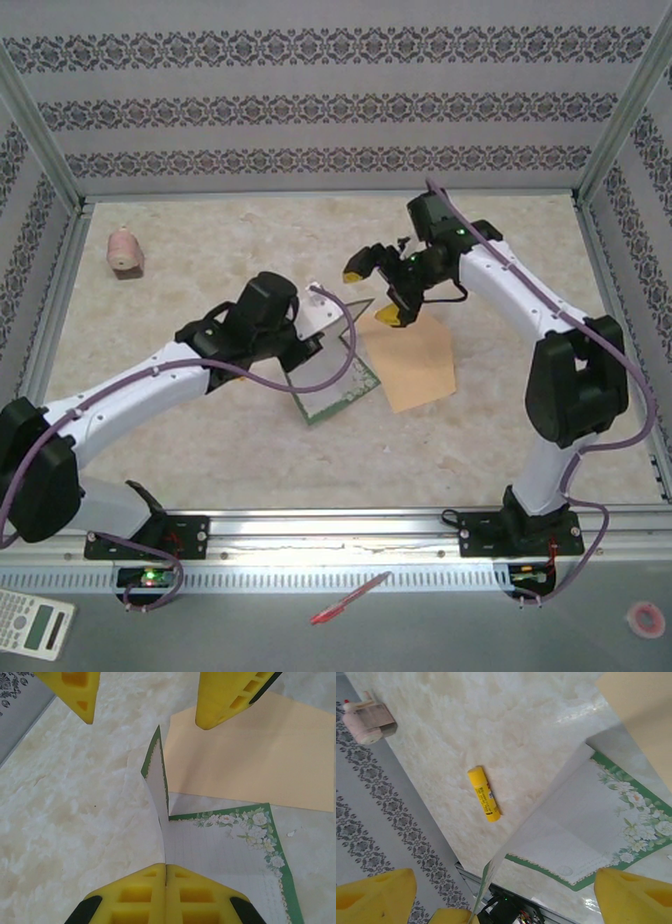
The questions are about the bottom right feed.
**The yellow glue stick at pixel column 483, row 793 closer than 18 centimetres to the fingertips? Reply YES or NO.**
NO

